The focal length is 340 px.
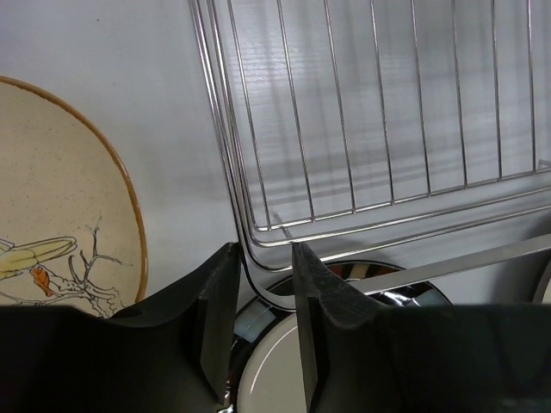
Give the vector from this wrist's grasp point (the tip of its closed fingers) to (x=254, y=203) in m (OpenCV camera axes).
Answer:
(-0.011, -0.022, 0.089)

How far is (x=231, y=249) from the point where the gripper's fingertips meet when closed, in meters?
0.023

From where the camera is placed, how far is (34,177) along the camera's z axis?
206 mm

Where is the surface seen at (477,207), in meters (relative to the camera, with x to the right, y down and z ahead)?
(0.166, -0.003, 0.278)

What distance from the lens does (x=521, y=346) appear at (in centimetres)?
3.1

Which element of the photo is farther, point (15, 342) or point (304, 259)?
point (304, 259)

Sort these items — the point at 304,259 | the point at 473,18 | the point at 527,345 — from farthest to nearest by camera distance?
the point at 473,18 → the point at 304,259 → the point at 527,345

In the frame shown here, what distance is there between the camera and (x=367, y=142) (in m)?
0.250

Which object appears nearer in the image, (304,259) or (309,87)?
(304,259)

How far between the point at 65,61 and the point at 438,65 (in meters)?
0.258

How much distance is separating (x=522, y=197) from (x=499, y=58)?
116 mm

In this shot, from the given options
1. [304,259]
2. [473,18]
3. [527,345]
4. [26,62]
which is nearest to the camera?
[527,345]

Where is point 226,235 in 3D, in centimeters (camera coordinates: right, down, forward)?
(-3.6, 1.7, 24.0)

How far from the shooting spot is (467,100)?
260 mm

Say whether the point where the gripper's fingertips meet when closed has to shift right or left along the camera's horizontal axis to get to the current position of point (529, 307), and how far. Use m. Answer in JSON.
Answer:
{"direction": "right", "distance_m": 0.031}

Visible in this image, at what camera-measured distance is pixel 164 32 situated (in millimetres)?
214

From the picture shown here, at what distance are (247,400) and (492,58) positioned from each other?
1.060 ft

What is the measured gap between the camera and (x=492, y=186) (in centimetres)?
27.8

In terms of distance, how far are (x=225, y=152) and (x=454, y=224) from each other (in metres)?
0.193

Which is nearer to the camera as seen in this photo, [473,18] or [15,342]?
[15,342]

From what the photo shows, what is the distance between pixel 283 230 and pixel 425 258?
0.124m

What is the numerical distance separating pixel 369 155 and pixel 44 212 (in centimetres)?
22.4

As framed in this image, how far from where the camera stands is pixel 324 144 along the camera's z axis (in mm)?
243

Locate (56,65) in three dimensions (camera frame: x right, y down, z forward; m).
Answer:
(-0.137, -0.090, 0.206)

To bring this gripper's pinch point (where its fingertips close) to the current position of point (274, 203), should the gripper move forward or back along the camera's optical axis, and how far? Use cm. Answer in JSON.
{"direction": "forward", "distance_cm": 9.3}

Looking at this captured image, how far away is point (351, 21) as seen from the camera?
9.27 inches

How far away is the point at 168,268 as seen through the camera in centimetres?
23.4
